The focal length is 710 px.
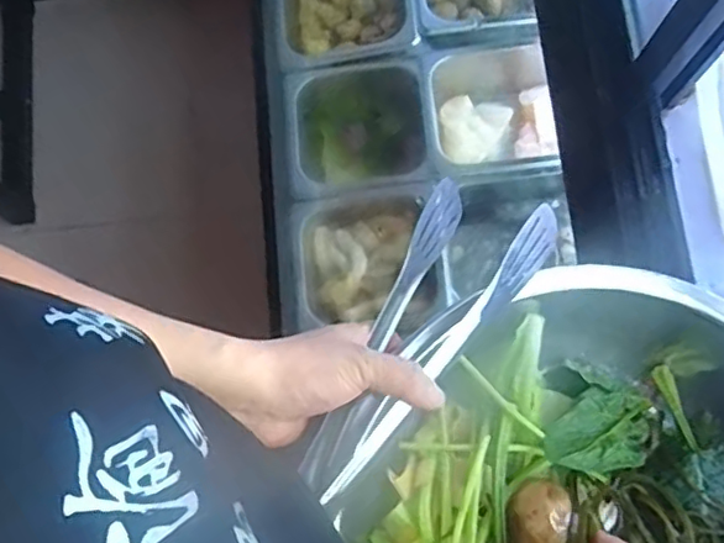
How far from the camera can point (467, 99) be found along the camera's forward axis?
0.92 meters

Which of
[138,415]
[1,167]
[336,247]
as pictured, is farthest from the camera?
[1,167]

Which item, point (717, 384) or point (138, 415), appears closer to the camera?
point (138, 415)

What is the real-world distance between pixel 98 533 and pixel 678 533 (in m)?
0.42

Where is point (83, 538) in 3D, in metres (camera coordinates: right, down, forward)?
(-0.076, 0.073, 0.193)

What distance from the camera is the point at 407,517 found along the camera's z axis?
480 mm

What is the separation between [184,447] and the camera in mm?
243

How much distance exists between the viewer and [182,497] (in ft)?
0.74

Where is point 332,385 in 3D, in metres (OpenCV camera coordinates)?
(-0.016, 0.062, 0.384)

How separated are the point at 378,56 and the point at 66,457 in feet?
2.42

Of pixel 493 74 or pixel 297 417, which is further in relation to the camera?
pixel 493 74

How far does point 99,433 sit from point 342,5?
2.619 feet

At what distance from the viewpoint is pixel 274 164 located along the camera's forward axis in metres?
0.87

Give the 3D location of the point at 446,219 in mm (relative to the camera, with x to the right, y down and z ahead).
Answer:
(59, -37, 494)

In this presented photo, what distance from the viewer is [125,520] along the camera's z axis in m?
0.21

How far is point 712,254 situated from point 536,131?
0.35 meters

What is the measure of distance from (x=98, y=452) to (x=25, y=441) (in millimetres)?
21

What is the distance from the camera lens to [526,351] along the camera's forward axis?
1.612ft

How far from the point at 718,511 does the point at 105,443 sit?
0.44 meters

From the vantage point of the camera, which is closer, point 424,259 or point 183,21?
point 424,259

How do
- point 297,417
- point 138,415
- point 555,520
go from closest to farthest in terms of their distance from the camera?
point 138,415
point 297,417
point 555,520

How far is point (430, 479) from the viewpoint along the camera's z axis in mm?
483

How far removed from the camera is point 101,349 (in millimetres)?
258
